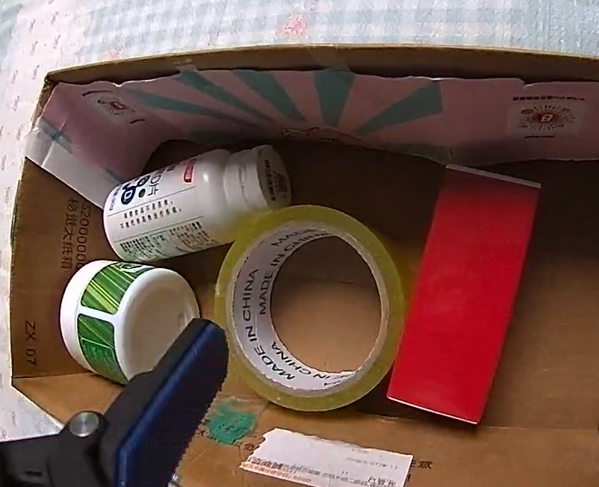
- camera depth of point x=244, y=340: 234 mm
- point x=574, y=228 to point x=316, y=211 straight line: 125 mm
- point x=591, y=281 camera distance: 186 mm
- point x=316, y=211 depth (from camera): 210 mm
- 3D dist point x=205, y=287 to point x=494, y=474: 184 mm
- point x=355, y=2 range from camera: 253 mm
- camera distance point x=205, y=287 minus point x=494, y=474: 109 mm
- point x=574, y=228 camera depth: 190 mm
